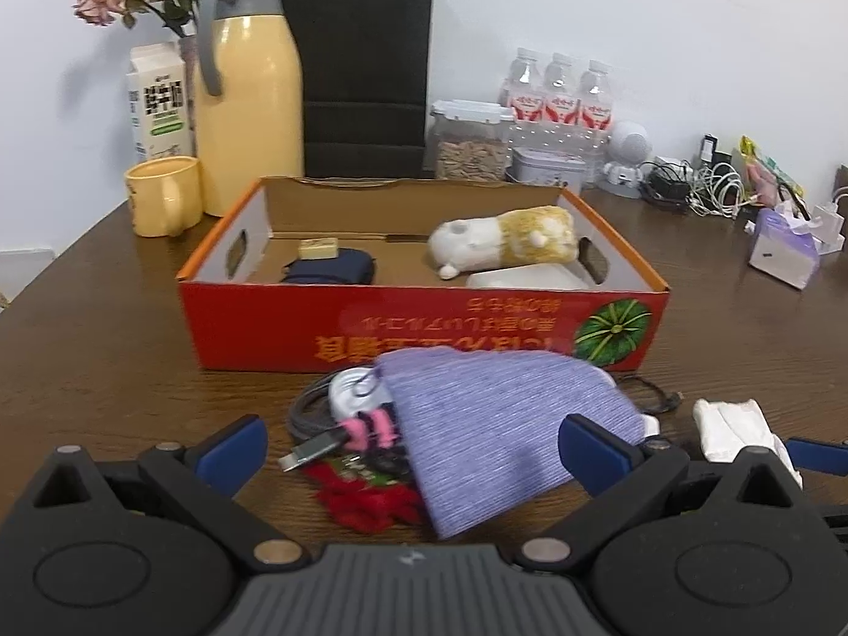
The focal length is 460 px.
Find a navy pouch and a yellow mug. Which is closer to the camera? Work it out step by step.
Navy pouch: pixel (353, 267), depth ≈ 37.4 cm
Yellow mug: pixel (165, 190), depth ≈ 43.9 cm
Compare the depths: 37.4 < 43.9
Closer to the camera: navy pouch
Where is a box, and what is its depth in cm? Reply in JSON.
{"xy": [248, 320], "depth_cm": 27.3}
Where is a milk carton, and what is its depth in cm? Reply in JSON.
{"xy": [156, 79], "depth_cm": 50.0}
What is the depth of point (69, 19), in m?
0.55
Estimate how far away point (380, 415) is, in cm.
21.5
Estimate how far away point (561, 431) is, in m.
0.13
